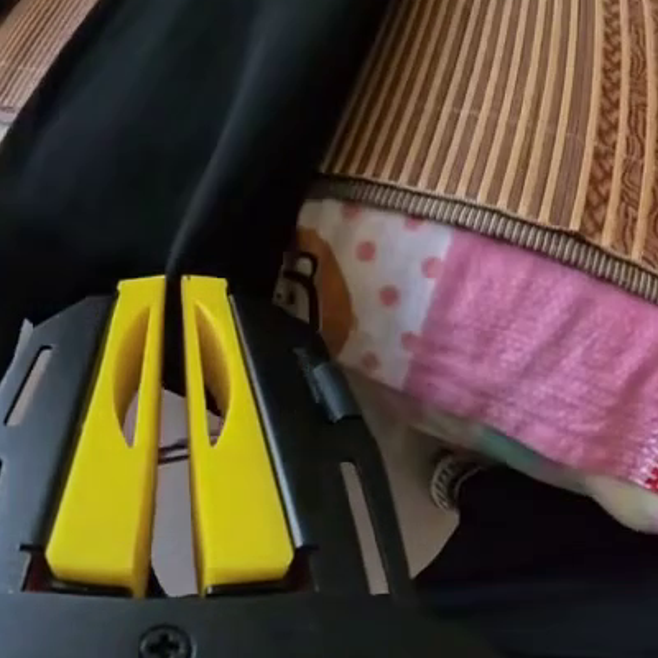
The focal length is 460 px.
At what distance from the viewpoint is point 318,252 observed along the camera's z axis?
19.4cm

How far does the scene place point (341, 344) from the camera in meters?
0.19

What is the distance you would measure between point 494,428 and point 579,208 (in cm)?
8.4

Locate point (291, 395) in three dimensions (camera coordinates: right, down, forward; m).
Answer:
(-0.007, 0.013, 0.089)

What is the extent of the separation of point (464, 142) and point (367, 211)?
47mm

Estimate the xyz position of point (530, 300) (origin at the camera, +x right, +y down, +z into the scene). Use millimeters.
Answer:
(72, -9, 162)

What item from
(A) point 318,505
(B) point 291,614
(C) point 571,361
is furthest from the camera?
(C) point 571,361

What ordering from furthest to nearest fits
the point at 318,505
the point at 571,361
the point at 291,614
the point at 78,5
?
the point at 78,5 > the point at 571,361 > the point at 318,505 > the point at 291,614

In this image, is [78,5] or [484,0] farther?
[78,5]

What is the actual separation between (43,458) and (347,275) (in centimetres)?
14.3

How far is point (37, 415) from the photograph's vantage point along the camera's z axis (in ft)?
0.23

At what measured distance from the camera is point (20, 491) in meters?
0.06

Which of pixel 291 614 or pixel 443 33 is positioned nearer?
pixel 291 614

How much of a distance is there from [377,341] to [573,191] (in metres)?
0.09

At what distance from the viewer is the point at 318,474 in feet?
0.25

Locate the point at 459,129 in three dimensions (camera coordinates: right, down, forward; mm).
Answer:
(55, -75, 174)

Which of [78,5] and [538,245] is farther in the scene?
[78,5]

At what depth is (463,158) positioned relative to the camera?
0.563ft

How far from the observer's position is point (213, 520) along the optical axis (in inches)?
2.59

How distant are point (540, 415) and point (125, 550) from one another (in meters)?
0.15

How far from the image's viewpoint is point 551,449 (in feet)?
0.54

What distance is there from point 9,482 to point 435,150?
17.6cm

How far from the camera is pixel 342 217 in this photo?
0.620ft
